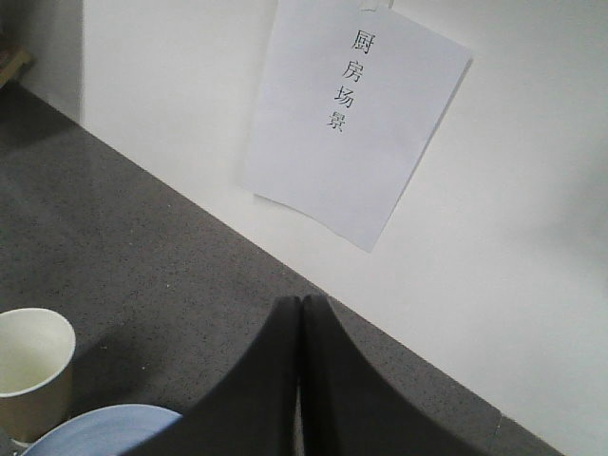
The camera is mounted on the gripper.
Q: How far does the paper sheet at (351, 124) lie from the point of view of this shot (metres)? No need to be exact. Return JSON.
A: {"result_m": 0.56}
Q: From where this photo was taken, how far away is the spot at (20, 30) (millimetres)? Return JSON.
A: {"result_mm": 876}
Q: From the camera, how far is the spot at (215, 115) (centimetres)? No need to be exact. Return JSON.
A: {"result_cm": 69}
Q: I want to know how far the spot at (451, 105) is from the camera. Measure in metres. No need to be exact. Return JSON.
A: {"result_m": 0.49}
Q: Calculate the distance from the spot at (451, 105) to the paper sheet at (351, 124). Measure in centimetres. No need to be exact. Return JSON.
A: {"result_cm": 12}
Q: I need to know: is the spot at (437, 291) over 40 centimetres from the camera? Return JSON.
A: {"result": true}
